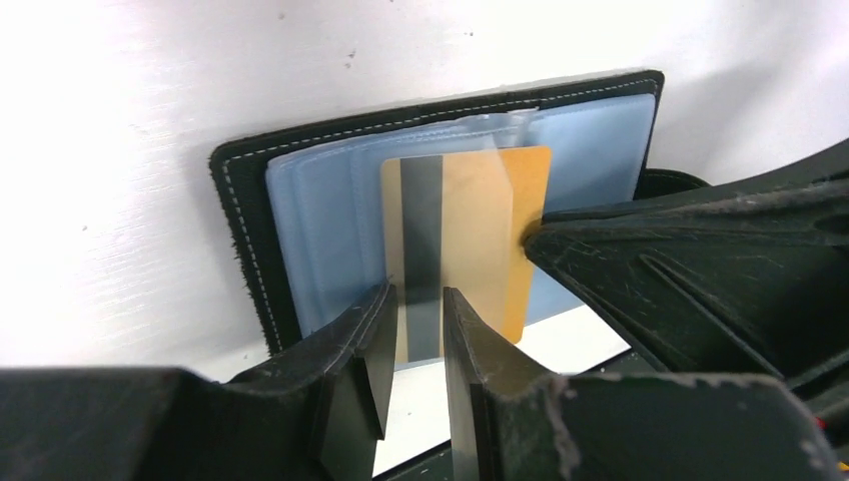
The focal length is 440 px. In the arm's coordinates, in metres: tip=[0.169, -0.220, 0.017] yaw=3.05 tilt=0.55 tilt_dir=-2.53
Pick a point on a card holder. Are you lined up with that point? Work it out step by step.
Card holder: pixel (310, 253)
Spot straight below the gripper: (415, 291)
Gap right in the picture ≈ -0.032 m
Gap up in the picture ≈ 0.023 m
Picture right, in the arm's axes = (cos(yaw), sin(yaw)) = (cos(3.05), sin(3.05)) = (-0.996, 0.091)
Picture up, in the arm's axes = (-sin(yaw), cos(yaw)) = (-0.091, -0.996)
Move = gap right * picture right + gap up * picture up = -0.032 * (-0.996, 0.091) + 0.023 * (-0.091, -0.996) = (0.030, -0.026) m
New position = tip + move = (0.169, -0.220) + (0.030, -0.026) = (0.199, -0.246) m
Distance to move = sqrt(0.030^2 + (-0.026)^2) = 0.040 m
Lined up (within 0.02 m)? 0.040 >= 0.02, so no
